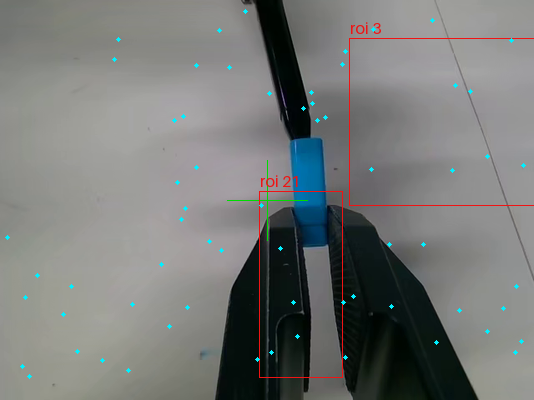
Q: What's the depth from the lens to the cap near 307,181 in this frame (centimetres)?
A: 9.9
